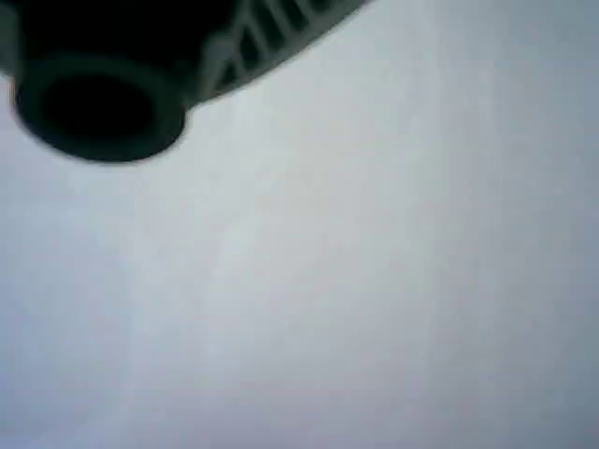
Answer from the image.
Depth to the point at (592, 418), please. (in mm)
263 mm
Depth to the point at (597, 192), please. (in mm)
239 mm
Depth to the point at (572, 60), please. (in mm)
227 mm
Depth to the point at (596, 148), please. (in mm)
235 mm
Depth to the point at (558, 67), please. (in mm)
228 mm
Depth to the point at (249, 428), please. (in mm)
265 mm
